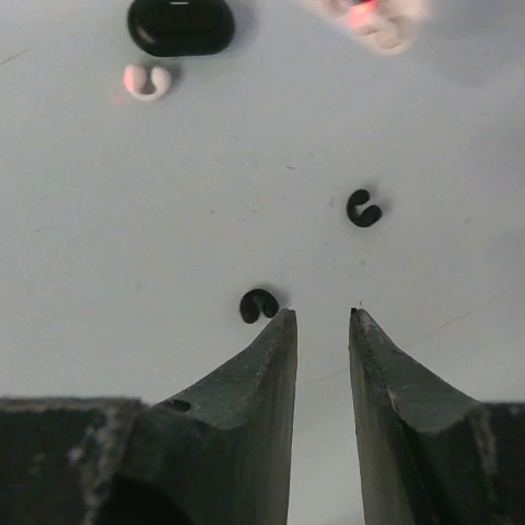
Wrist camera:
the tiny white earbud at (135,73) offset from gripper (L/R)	Left 12.4 centimeters.
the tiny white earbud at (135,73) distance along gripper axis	20.9 centimeters.
